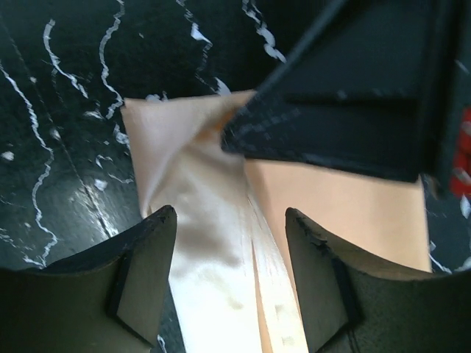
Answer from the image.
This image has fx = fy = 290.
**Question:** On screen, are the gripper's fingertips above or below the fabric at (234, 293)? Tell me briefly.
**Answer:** In the picture, the gripper's fingertips are above the fabric at (234, 293).

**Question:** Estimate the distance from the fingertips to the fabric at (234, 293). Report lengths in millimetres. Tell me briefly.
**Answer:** About 68 millimeters from the fabric at (234, 293).

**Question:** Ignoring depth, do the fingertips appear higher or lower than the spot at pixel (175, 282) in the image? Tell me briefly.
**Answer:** The fingertips are higher in the image.

